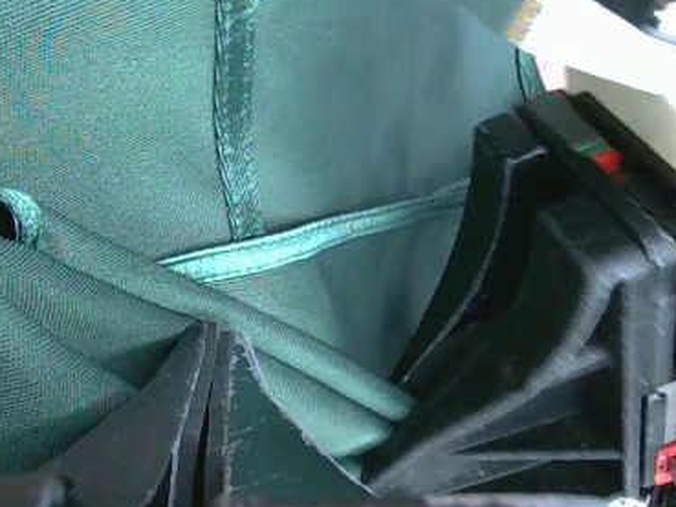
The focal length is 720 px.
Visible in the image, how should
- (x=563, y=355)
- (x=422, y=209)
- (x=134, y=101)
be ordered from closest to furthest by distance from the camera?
1. (x=134, y=101)
2. (x=563, y=355)
3. (x=422, y=209)

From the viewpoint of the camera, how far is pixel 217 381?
0.113m

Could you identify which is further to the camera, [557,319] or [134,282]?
[557,319]

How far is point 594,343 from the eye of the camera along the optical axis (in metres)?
0.165

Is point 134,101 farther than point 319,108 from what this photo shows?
No

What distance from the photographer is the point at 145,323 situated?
0.406 ft

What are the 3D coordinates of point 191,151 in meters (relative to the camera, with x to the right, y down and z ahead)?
(-0.028, -0.020, 0.134)

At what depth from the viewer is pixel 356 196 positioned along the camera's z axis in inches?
7.58

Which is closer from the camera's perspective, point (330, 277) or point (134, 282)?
point (134, 282)

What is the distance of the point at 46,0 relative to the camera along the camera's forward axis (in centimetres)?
9.9

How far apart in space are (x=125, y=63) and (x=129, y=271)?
0.117 feet

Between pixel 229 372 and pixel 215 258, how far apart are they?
3.6 centimetres

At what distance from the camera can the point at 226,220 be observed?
148mm

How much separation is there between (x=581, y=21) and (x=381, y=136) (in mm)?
82

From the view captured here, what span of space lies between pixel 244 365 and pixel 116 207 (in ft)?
0.115

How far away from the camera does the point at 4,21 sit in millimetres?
94

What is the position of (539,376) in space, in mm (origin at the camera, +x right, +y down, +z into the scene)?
(45, 27, 168)

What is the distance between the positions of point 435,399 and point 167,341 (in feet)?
0.292

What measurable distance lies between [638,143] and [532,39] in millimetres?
50

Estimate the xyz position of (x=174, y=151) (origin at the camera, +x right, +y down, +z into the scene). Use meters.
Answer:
(-0.030, -0.019, 0.130)

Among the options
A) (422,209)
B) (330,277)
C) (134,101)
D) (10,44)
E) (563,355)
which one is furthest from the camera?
(422,209)

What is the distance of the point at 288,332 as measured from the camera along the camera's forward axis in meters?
0.162

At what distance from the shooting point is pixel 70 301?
10.8cm
